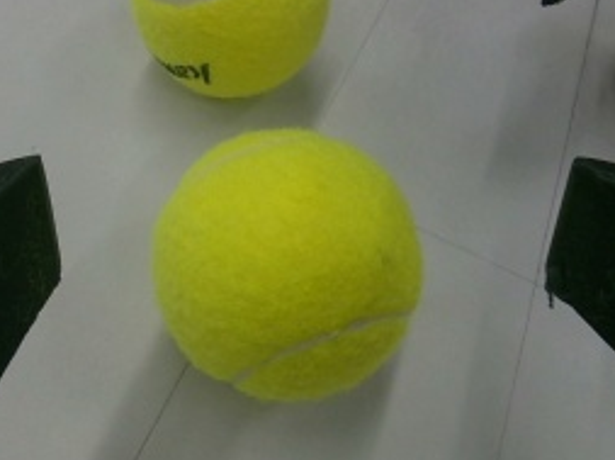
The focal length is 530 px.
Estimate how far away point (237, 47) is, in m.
0.158
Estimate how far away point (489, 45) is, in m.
0.236
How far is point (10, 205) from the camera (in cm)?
7.9
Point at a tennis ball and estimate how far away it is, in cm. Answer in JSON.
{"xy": [285, 259], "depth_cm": 10.3}
